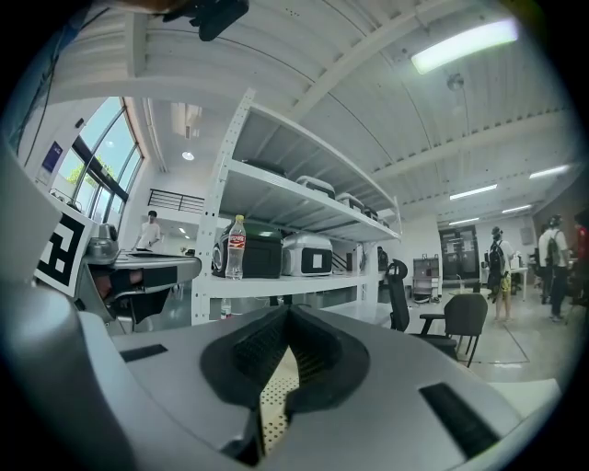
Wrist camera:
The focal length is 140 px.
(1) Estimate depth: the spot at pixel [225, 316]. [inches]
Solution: 30.5 inches
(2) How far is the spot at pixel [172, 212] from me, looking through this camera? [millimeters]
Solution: 4696 millimeters
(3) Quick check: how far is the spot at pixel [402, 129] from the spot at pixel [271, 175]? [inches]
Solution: 87.0 inches
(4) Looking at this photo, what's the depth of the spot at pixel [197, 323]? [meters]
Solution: 0.320 meters
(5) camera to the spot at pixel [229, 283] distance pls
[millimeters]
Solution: 392 millimeters
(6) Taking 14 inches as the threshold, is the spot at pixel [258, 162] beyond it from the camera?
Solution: yes
